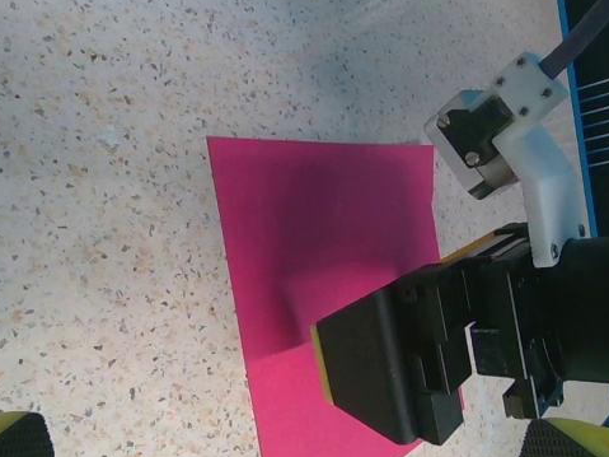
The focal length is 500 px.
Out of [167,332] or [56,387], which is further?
[167,332]

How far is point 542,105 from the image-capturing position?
18.5 centimetres

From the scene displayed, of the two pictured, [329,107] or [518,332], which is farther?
[329,107]

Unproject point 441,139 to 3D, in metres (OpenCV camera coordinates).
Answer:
(0.056, -0.036, 0.208)

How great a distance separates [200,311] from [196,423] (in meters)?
0.045

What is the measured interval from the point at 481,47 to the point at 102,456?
45.5 cm

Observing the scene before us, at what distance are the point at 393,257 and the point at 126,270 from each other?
181 millimetres

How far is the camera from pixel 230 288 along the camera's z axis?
0.712 feet

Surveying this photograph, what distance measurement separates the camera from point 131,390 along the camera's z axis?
17.6 cm

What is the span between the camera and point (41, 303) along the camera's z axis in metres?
0.158

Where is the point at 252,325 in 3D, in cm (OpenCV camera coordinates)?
(-2.4, 4.4, 22.3)

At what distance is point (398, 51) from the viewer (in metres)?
0.357

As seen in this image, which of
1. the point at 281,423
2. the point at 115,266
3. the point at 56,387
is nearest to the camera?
the point at 56,387

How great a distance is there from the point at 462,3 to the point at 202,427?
0.418m

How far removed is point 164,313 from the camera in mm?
191

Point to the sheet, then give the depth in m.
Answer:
[317,232], 0.265 m

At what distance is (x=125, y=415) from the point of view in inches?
6.81

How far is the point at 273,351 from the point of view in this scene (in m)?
0.230
